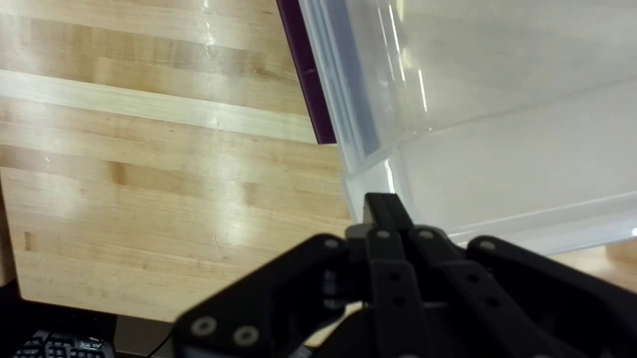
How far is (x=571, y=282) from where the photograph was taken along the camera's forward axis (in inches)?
4.00

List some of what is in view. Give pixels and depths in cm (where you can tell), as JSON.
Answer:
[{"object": "box lid", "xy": [498, 149], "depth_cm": 35.8}, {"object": "purple latch", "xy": [310, 90]}]

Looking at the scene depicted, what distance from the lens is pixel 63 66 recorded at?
0.35m

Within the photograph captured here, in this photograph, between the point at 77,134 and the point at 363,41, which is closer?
the point at 363,41

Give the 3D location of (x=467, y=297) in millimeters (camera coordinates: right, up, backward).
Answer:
(36, -29, -89)

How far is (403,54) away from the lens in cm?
33.4

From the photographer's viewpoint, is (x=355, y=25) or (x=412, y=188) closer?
(x=355, y=25)

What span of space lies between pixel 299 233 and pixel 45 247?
0.30m

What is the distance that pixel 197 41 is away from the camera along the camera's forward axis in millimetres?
339

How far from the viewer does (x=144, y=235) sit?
1.378 ft

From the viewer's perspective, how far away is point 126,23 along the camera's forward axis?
33.6 cm

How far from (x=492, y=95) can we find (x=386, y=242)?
284 mm

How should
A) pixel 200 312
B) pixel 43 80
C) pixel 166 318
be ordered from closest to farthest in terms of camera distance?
1. pixel 200 312
2. pixel 43 80
3. pixel 166 318

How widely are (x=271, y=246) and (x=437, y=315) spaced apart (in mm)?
338

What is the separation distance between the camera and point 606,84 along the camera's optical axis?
33.9cm

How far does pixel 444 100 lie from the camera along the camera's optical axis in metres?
0.35

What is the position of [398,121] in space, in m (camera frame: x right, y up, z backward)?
(0.077, 0.056, -0.352)

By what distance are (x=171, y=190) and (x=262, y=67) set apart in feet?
0.55
